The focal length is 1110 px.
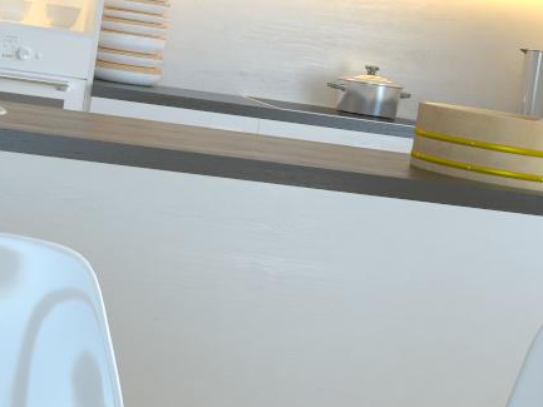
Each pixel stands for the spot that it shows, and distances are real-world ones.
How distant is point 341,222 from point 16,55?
191 cm

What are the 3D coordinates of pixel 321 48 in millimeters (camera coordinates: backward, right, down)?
(-4537, 206, -635)

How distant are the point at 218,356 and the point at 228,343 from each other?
0.03 metres

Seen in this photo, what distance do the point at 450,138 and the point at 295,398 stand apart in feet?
2.05

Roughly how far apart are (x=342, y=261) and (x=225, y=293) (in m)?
0.23

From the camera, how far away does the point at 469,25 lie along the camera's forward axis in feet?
15.4

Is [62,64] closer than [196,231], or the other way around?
[196,231]

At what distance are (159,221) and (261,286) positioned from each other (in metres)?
0.23

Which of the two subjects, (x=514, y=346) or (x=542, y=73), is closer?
(x=514, y=346)

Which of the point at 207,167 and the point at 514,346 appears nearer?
the point at 207,167

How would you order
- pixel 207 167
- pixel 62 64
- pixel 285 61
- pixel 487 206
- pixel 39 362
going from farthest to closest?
pixel 285 61, pixel 62 64, pixel 487 206, pixel 207 167, pixel 39 362

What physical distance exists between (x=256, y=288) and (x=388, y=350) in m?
0.29

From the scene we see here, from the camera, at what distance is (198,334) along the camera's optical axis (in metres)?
2.08

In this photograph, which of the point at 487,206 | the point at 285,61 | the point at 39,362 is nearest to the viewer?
the point at 39,362

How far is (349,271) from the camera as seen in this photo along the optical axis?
214cm

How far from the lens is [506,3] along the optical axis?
4.72 metres

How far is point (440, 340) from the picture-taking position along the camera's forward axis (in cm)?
221

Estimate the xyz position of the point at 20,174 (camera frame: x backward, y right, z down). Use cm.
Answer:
(-195, -44, -5)

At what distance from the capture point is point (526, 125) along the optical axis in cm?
229

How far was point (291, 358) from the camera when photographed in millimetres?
2139

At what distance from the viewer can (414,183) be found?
2.14 m

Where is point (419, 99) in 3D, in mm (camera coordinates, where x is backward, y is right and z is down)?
(-4686, 614, -436)

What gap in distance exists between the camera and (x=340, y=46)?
4.56 m
